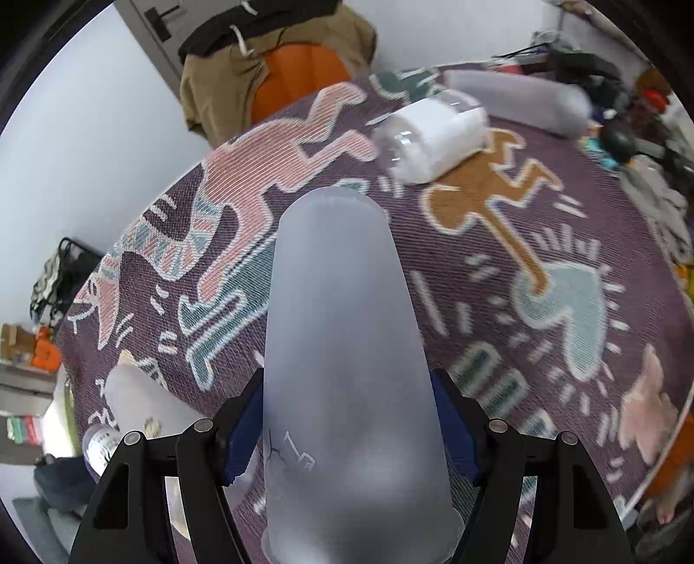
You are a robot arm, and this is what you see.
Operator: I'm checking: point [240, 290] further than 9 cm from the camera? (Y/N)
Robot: Y
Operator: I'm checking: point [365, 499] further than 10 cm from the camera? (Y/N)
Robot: N
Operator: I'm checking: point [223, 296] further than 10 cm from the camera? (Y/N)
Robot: Y
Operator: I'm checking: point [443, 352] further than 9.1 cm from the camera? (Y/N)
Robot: Y
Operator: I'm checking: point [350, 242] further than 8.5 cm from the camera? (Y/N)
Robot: Y
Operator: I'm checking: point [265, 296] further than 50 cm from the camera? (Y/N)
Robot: N
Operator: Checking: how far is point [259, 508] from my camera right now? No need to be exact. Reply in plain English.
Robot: Around 16 cm.
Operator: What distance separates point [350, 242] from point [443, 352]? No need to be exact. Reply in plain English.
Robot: About 11 cm, straight-line.
